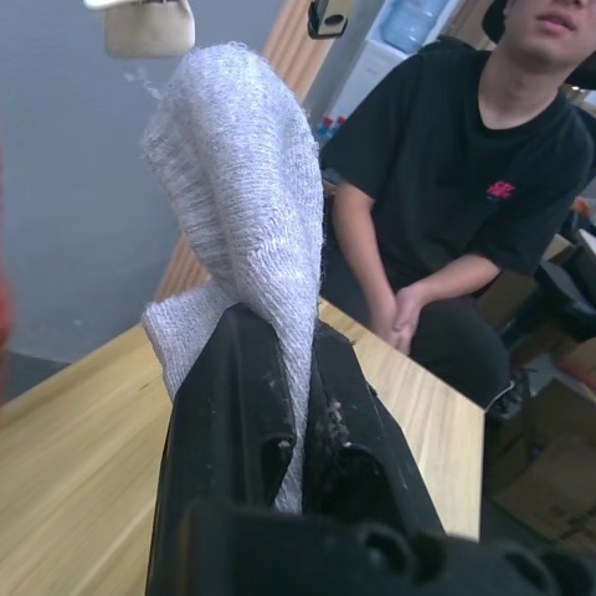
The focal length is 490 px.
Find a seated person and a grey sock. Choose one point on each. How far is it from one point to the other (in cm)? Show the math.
Seated person: at (463, 160), depth ≈ 89.4 cm
Grey sock: at (235, 186), depth ≈ 8.1 cm
Difference in the image plane ≈ 49.1 cm
Depth difference = 89.4 - 8.1 = 81.3 cm
Total distance = √(difference in the image plane² + depth difference²) = √(49.1² + 81.3²) = 95.0 cm
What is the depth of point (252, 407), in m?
0.062
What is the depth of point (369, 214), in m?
0.975
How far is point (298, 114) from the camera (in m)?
0.097
